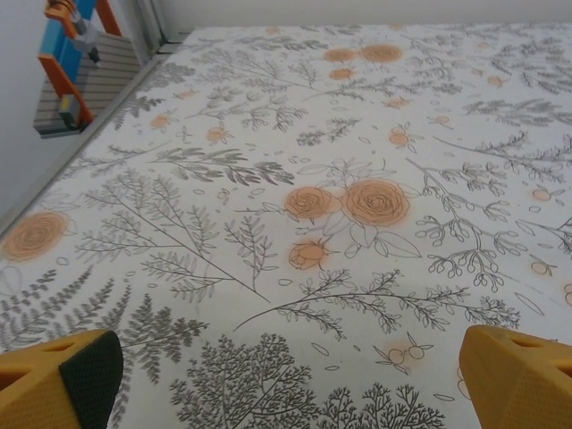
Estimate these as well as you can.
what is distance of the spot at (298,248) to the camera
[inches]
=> approximately 7.8 in
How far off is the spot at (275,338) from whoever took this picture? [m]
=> approximately 0.165 m
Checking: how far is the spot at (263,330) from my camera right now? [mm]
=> approximately 168 mm
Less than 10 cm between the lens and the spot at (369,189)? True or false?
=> false
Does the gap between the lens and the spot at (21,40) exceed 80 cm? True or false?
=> false
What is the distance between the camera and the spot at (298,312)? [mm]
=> approximately 172 mm
